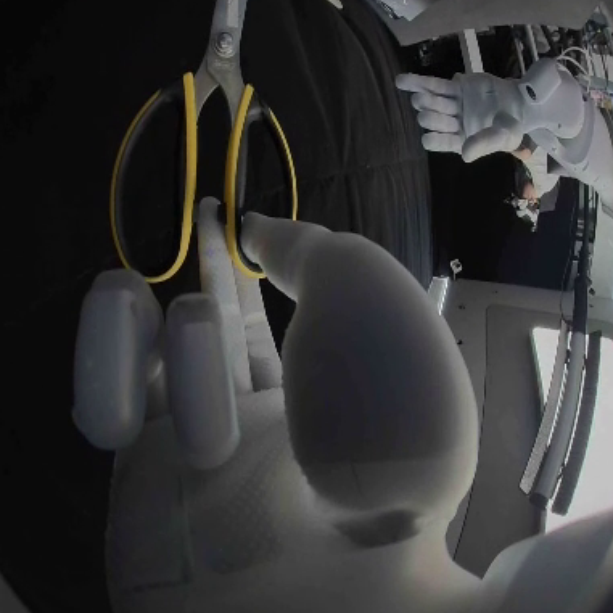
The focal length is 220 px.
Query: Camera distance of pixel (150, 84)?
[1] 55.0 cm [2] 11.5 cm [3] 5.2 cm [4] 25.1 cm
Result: [4] 25.1 cm
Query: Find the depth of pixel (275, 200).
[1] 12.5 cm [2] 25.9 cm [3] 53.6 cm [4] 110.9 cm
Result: [3] 53.6 cm
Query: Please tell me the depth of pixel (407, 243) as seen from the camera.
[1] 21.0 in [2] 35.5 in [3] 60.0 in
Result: [3] 60.0 in
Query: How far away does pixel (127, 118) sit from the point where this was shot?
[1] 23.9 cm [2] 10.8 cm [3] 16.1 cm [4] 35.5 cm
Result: [1] 23.9 cm
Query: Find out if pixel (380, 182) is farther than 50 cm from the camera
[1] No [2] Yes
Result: [2] Yes
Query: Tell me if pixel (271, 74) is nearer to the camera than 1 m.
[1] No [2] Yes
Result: [2] Yes
